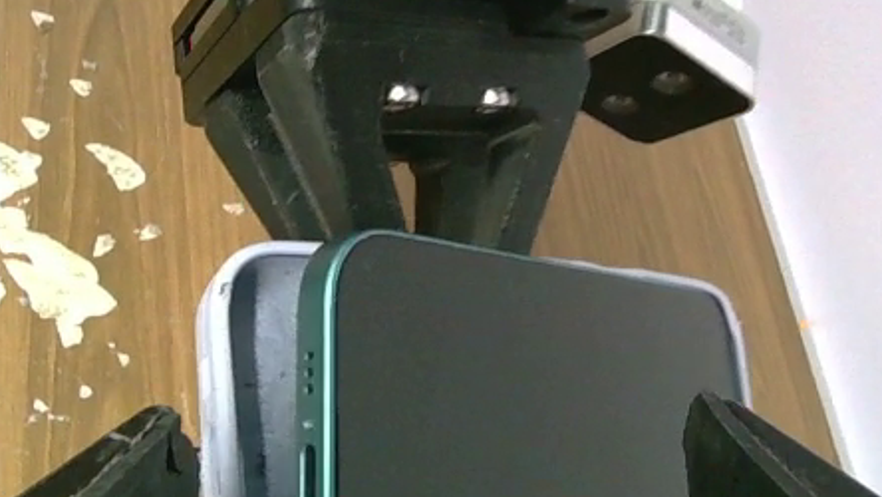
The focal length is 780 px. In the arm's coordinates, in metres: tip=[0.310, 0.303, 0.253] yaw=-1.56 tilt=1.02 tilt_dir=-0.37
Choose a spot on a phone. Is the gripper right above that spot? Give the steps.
Phone: at (495, 400)
Where the gripper would land: (388, 459)
Error right in the image ≈ 0.021 m
Error up in the image ≈ 0.011 m
Image right, in the arm's axes = (cos(yaw), sin(yaw)) = (cos(-1.56), sin(-1.56)) = (0.011, -1.000)
Image up, in the arm's axes = (-sin(yaw), cos(yaw)) = (1.000, 0.011)
Move = error right · image right + error up · image up = 0.021 · (0.011, -1.000) + 0.011 · (1.000, 0.011) = (0.011, -0.021) m
New position = tip + move = (0.310, 0.303) + (0.011, -0.021) = (0.321, 0.282) m
Distance to move = √(0.011² + (-0.021)²) = 0.024 m
Lined up (within 0.02 m)? 0.024 ≥ 0.02, so no
